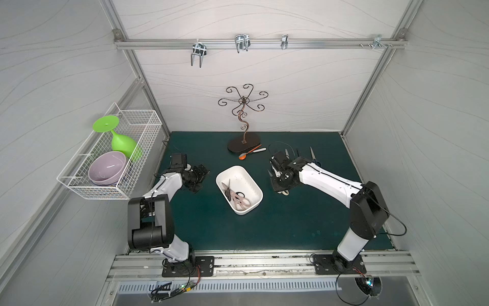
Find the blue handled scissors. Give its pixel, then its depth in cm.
(313, 156), 111.5 cm
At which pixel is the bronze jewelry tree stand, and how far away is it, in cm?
(246, 142), 116.5 cm
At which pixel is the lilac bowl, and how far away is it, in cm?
(107, 167), 62.8 cm
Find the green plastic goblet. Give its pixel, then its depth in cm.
(127, 145), 64.2 cm
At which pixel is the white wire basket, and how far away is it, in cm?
(109, 162), 62.4 cm
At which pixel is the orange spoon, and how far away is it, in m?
(242, 156), 1.108 m
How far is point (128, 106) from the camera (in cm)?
82.8
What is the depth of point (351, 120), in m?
1.16
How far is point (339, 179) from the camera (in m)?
0.54
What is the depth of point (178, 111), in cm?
112.6
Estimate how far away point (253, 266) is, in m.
0.77
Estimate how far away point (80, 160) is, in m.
0.60
